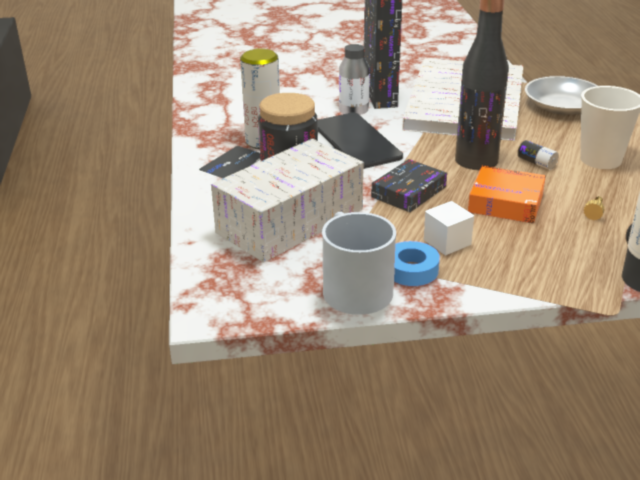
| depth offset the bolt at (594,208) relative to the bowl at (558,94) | -31 centimetres |
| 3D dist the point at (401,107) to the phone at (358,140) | 15 centimetres |
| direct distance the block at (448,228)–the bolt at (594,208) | 20 centimetres |
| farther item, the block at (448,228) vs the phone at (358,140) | The phone |
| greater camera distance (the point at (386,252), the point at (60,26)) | The point at (60,26) |
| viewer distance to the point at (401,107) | 134 centimetres |
